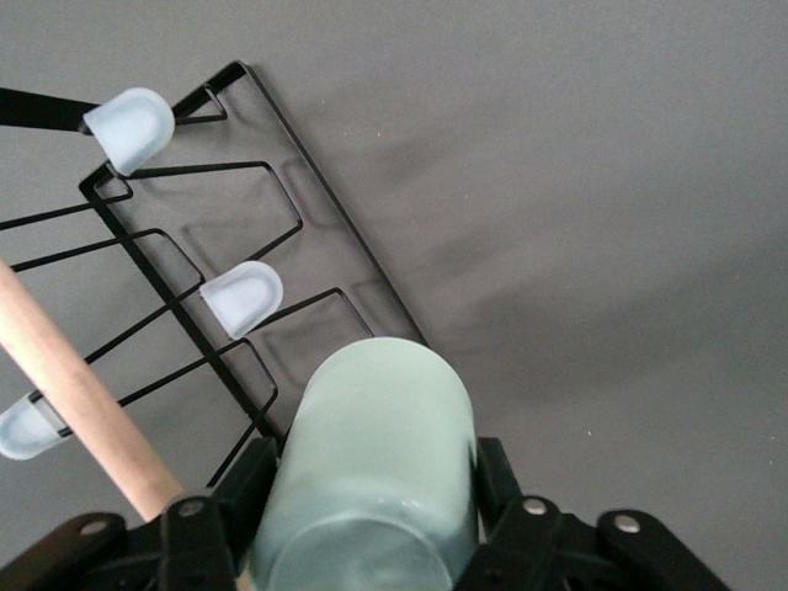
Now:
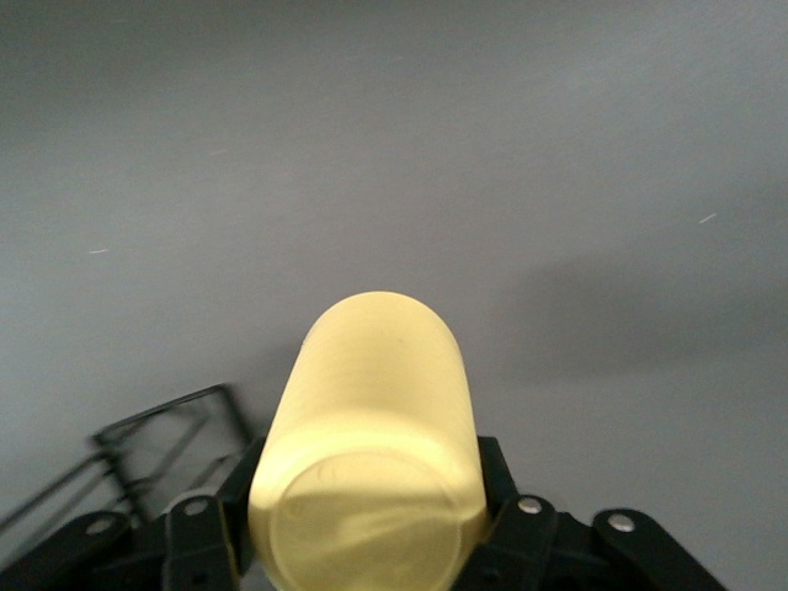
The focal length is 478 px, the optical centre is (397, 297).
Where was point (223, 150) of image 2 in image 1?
out of view
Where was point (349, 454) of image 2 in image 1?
moved
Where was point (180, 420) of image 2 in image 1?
[208, 132]
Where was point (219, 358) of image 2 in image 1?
[246, 18]
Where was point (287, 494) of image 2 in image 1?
moved
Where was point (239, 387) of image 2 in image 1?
[280, 54]
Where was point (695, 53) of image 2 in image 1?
out of view
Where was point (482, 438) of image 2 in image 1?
on the gripper
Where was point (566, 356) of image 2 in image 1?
out of view
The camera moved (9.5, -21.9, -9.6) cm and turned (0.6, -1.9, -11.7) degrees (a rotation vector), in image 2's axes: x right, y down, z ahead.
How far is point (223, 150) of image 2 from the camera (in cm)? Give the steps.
Match in image 1: out of view, so can't triangulate
Depth ≈ 33.2 cm
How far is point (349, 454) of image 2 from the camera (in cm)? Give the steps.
Match in image 1: it moved, so can't triangulate
Depth ≈ 10.4 cm
